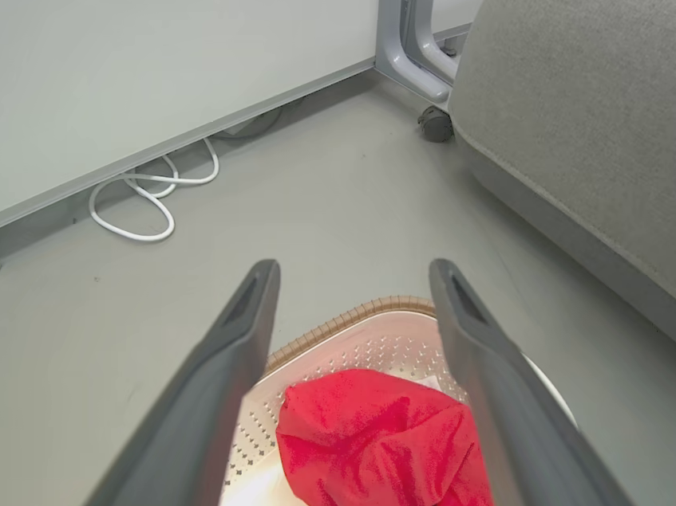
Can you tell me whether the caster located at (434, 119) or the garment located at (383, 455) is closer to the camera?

the garment

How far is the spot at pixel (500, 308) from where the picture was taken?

~48.3 cm

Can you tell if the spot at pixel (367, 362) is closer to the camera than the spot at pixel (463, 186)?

yep

